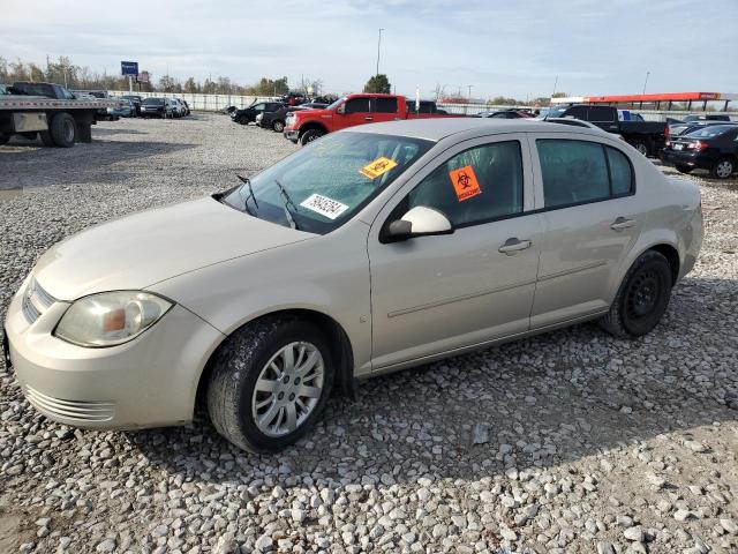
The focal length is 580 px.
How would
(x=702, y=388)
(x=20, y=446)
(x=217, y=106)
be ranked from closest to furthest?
(x=20, y=446) → (x=702, y=388) → (x=217, y=106)

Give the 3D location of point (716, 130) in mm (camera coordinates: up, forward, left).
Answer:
(3819, 15148, -9103)

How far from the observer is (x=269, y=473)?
110 inches

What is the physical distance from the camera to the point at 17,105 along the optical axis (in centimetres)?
1538

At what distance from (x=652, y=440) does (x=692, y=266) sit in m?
2.10

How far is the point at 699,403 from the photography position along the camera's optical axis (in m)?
3.62

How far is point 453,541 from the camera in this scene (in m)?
2.43

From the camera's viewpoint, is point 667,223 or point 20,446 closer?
point 20,446

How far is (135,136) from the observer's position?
2339 cm

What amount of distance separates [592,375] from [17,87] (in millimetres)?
21777

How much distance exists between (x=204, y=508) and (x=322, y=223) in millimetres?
1477

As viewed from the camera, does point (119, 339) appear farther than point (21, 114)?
No

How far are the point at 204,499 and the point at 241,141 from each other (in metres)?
22.3

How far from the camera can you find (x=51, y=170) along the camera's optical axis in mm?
13000

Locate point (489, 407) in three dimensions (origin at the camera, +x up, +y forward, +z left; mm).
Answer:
(-782, 3457, -720)

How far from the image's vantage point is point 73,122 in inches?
723

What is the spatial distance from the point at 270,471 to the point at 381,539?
26.8 inches

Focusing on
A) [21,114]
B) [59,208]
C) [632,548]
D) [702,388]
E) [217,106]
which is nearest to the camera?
[632,548]

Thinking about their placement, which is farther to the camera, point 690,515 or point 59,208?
point 59,208

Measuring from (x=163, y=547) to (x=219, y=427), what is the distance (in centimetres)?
59

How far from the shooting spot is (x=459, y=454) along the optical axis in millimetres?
3010

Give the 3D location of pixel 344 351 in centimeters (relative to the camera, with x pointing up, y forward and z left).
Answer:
(-39, 305, 13)

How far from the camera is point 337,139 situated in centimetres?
394
